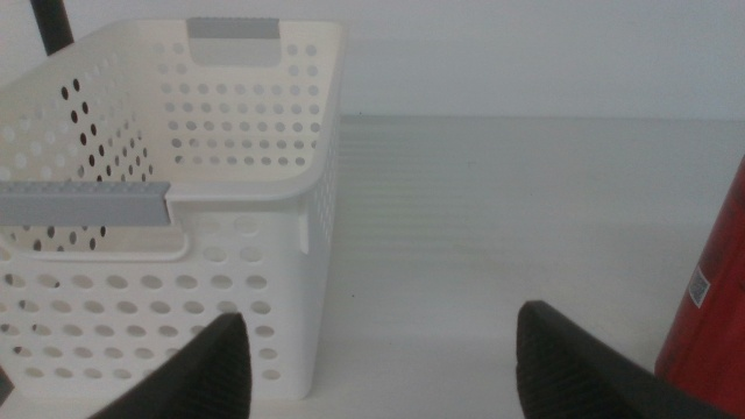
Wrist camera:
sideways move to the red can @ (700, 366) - right: 16.6 centimetres
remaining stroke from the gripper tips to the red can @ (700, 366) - 12.6 centimetres
